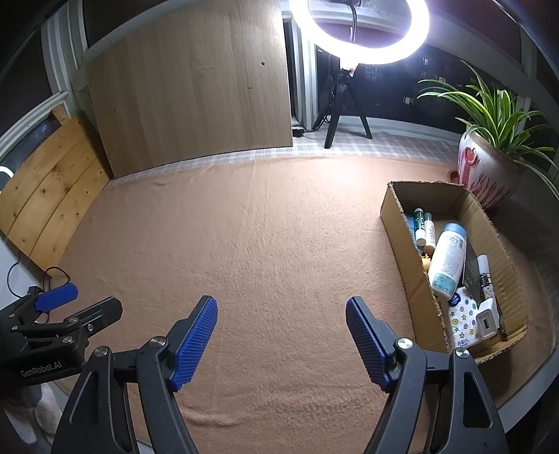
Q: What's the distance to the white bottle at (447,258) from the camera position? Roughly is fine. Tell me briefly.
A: Roughly 209 mm.
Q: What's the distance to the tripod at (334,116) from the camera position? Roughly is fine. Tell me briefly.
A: Roughly 419 mm.
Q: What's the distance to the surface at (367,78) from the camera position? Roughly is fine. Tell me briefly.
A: Roughly 439 mm.
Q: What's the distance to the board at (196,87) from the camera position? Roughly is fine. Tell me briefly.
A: Roughly 371 mm.
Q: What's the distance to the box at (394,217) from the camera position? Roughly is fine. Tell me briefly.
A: Roughly 258 mm.
